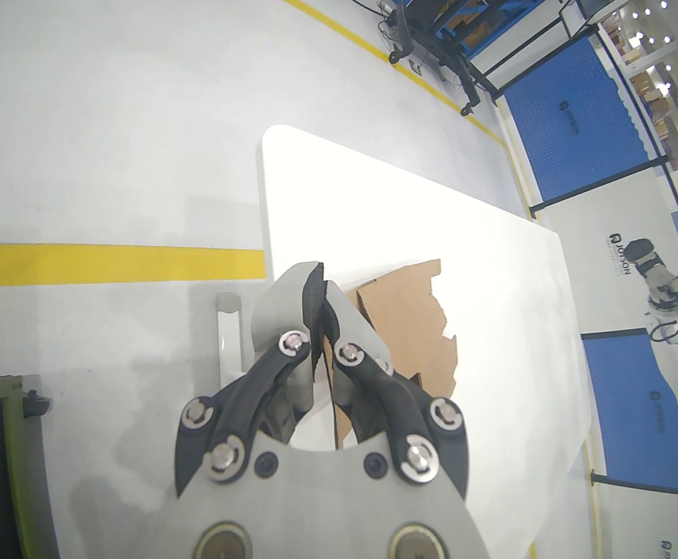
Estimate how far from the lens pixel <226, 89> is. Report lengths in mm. 928 millimeters
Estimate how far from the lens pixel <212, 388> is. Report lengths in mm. 666 millimeters
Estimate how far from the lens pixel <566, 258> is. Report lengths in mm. 2661 millimeters
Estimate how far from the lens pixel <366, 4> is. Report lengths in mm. 1829 millimeters
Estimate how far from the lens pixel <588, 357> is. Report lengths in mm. 2600 millimeters
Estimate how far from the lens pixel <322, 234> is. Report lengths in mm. 228 millimeters
